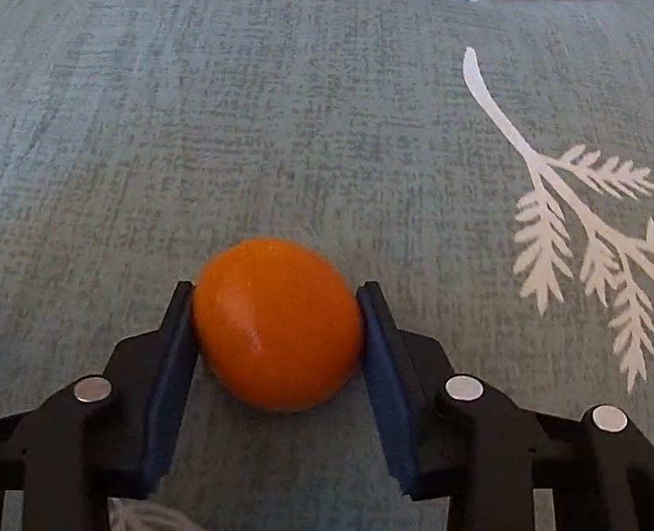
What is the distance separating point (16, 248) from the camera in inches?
5.34

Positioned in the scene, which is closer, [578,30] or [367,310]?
[367,310]

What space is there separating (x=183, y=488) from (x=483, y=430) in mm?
76

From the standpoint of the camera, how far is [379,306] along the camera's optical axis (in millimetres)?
112

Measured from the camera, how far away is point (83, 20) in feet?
0.60

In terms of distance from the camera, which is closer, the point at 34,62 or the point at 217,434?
the point at 217,434

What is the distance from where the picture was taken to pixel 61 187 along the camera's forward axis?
0.480ft

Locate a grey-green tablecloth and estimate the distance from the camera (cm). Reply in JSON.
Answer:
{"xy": [248, 66], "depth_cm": 17.3}

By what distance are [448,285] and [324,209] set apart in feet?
0.14

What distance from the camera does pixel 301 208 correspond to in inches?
5.87

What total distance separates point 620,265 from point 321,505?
0.384 feet

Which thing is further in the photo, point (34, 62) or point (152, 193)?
point (34, 62)

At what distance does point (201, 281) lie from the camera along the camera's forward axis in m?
0.11

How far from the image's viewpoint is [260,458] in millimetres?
118

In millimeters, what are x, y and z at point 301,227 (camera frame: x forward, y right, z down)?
(146, -8, -11)

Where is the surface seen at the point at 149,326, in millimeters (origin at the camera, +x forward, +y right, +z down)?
(130, -48, 18)

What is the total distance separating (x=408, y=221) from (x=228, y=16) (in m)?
0.12

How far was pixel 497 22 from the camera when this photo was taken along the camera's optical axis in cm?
19.2
